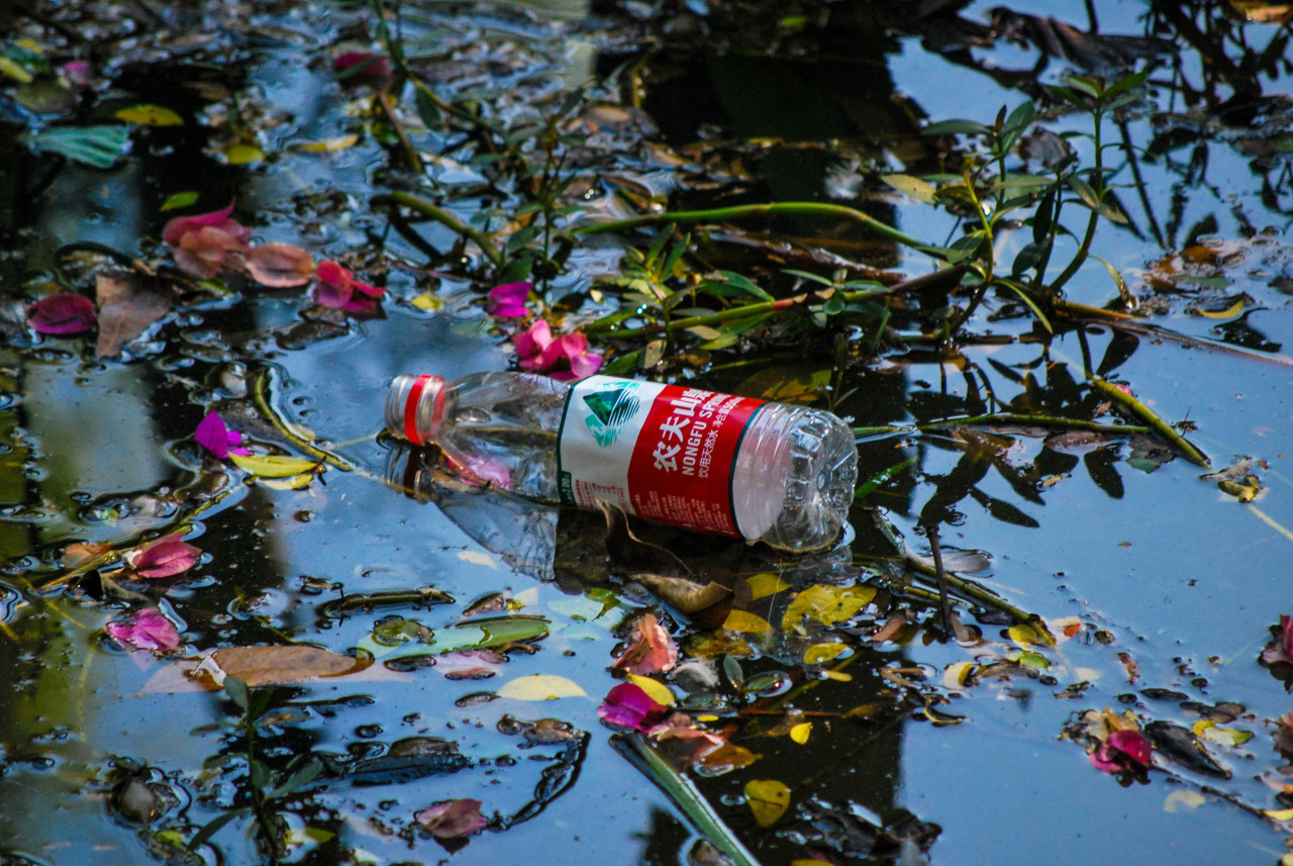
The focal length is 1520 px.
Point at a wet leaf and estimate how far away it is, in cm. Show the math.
Pixel: (277, 665)
Edges: (198, 666), (366, 665)
Size in the image = √((366 - 198)² + (666 - 665)²) = 168 px
Physical size ≈ 7.0 cm
Distance from the camera = focal length · physical size / size in the image = 1520 · 7.0 / 168 = 63.3 cm
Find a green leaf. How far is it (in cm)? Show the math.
Pixel: (83, 143)
Edges: (22, 139), (129, 145)
Size in the image = √((129 - 22)² + (145 - 139)²) = 107 px
Physical size ≈ 7.1 cm
Distance from the camera = focal length · physical size / size in the image = 1520 · 7.1 / 107 = 100.9 cm
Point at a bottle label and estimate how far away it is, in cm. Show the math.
Pixel: (654, 452)
Edges: (560, 430), (733, 464)
Size in the image = √((733 - 560)² + (464 - 430)²) = 176 px
Physical size ≈ 7.9 cm
Distance from the camera = focal length · physical size / size in the image = 1520 · 7.9 / 176 = 68.2 cm
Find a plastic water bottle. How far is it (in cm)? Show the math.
Pixel: (641, 450)
Edges: (386, 407), (851, 489)
Size in the image = √((851 - 386)² + (489 - 407)²) = 472 px
Physical size ≈ 21.5 cm
Distance from the camera = focal length · physical size / size in the image = 1520 · 21.5 / 472 = 69.2 cm
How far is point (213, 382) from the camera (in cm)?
78.7
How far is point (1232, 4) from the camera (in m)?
1.118
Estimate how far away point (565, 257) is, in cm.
89.6
